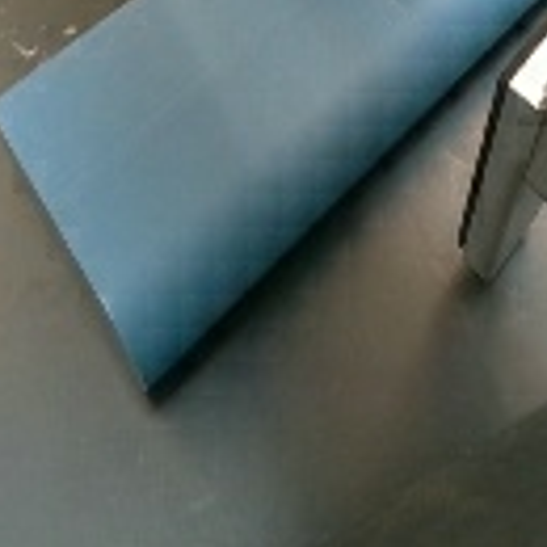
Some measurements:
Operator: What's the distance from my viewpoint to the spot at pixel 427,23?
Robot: 13.2 cm
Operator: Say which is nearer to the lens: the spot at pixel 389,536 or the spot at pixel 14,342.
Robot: the spot at pixel 389,536
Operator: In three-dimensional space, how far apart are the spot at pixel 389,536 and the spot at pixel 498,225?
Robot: 5.4 cm
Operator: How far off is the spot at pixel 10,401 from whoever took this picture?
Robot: 12.5 cm
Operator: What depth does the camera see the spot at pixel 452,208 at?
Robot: 13.8 cm
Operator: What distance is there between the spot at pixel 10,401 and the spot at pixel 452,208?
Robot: 9.2 cm
